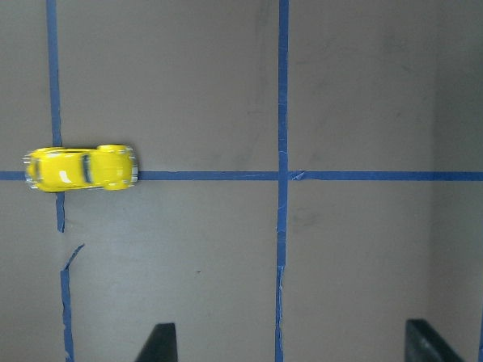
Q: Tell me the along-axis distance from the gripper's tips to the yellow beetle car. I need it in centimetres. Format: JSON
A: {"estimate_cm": 23.4}
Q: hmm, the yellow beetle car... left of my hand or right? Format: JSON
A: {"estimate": "left"}
